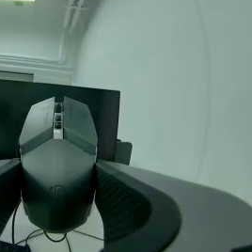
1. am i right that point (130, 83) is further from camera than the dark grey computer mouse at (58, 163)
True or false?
true
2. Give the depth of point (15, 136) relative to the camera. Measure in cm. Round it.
36 centimetres
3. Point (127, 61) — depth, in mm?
1253 millimetres
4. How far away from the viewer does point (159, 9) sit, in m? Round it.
0.82 metres
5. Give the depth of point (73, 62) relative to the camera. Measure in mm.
3078 millimetres
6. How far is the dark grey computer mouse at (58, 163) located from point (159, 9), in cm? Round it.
111 centimetres
